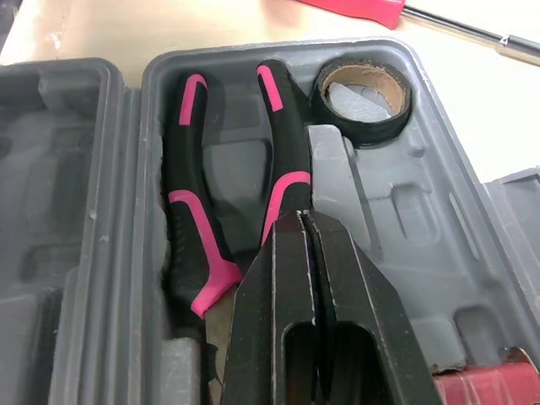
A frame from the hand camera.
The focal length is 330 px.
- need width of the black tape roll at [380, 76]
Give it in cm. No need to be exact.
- 4 cm
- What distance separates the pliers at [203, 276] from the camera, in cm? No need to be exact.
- 10 cm
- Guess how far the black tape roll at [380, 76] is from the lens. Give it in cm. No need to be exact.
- 14 cm
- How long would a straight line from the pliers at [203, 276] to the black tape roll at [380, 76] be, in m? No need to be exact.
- 0.11 m
